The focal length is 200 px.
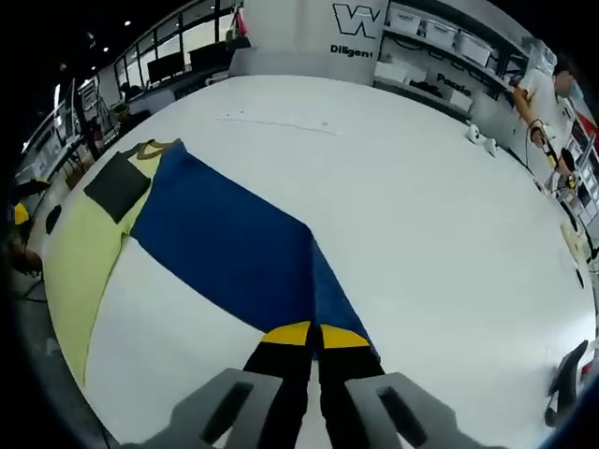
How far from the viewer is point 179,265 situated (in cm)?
15.7

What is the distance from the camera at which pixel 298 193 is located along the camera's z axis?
0.219 m

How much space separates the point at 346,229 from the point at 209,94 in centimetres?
75.1

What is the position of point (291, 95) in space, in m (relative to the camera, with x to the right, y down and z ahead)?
(-0.055, -0.398, 0.463)

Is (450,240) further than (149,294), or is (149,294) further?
(450,240)

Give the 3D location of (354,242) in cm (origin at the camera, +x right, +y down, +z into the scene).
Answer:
(4.1, 0.8, 18.4)

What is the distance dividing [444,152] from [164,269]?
52.2 centimetres

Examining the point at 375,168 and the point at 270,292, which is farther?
the point at 375,168

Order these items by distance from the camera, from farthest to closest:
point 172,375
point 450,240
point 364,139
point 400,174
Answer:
1. point 364,139
2. point 400,174
3. point 450,240
4. point 172,375

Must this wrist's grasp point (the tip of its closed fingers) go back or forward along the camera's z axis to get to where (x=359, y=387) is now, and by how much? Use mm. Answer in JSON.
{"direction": "back", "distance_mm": 79}

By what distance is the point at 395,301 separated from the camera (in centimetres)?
15.2

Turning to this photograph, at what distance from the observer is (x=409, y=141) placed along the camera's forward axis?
1.092 feet

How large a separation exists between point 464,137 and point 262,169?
2.189 feet

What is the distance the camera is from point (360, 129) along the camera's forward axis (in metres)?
0.338

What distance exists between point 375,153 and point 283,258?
228mm

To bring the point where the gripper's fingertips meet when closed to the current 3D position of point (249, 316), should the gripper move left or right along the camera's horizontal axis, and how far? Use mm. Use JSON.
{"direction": "left", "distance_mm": 59}

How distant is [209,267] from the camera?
0.522 ft

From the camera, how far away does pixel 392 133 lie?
34.7 centimetres

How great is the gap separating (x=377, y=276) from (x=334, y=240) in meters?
0.052

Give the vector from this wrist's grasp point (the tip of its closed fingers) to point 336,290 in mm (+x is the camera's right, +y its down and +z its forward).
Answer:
(9, -12, 21)

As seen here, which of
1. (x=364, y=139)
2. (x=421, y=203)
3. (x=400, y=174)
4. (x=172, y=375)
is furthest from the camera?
(x=364, y=139)

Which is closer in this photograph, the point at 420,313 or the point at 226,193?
the point at 420,313

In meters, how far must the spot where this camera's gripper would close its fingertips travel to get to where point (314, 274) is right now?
0.035

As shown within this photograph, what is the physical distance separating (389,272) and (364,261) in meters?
0.026

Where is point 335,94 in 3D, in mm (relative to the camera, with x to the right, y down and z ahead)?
(77, -432, 497)

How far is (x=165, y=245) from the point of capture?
0.166 metres

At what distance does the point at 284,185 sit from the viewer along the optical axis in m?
0.225
